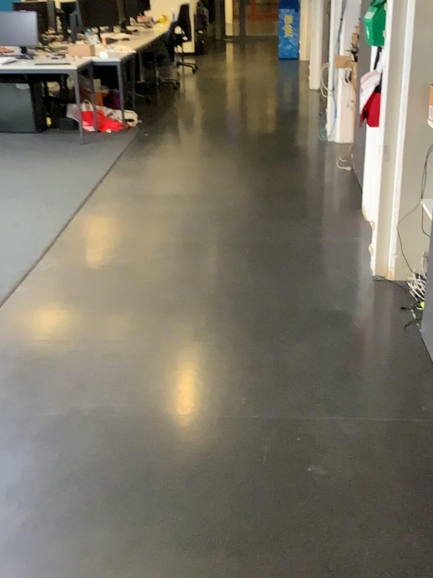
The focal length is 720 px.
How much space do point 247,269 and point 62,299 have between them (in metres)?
1.01

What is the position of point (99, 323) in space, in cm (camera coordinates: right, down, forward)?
(-56, 16, 343)

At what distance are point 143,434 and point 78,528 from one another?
19.3 inches

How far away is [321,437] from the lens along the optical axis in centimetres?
255

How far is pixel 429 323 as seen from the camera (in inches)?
118

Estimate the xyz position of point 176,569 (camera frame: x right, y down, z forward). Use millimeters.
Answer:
(-110, 776, 2035)

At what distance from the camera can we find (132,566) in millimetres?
2050

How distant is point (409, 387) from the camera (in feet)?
9.25

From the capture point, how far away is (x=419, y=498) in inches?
88.7

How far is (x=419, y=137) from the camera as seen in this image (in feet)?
10.4

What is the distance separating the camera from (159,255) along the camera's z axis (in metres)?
4.18

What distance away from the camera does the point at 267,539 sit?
2.13m

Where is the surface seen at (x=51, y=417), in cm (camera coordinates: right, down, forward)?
(-61, 48, 272)

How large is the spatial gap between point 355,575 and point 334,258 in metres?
2.29

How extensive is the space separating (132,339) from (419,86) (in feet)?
5.57

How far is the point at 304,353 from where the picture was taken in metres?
3.10
